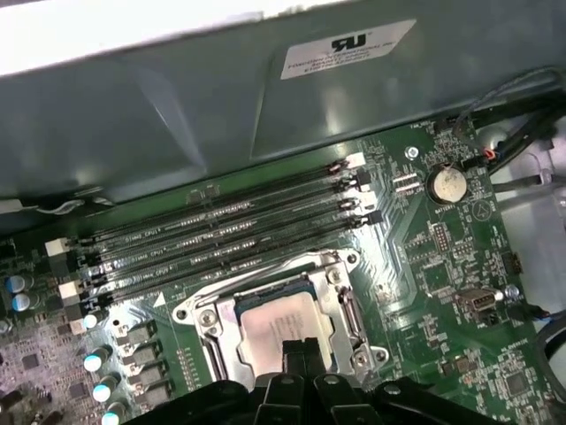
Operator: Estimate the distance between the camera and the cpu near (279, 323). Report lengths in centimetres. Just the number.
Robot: 17.8
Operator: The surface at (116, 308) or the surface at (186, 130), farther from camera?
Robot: surface at (116, 308)
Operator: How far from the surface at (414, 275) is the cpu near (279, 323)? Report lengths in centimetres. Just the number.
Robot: 8.1
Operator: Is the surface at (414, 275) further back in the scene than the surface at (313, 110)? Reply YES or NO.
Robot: YES.
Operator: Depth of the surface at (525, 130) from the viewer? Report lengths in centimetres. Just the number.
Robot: 21.8
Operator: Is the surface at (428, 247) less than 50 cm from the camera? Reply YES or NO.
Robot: YES.
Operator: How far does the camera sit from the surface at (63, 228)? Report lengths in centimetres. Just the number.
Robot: 17.3
